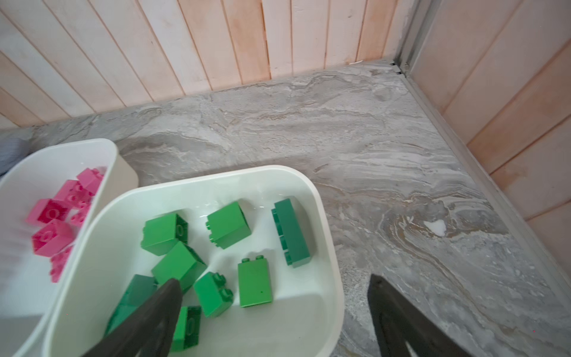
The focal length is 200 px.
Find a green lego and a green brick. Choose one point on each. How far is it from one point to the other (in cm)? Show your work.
Green lego: pixel (227, 223), depth ≈ 22.4 cm
Green brick: pixel (215, 296), depth ≈ 18.8 cm
Difference in the image plane ≈ 5.6 cm
Depth difference = 22.4 − 18.8 = 3.6 cm
Total distance = √(difference in the image plane² + depth difference²) = √(5.6² + 3.6²) = 6.7 cm
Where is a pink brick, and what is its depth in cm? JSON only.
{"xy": [54, 236], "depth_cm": 25.8}
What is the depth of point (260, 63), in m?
0.42
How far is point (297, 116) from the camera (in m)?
0.35
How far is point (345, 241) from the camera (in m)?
0.23
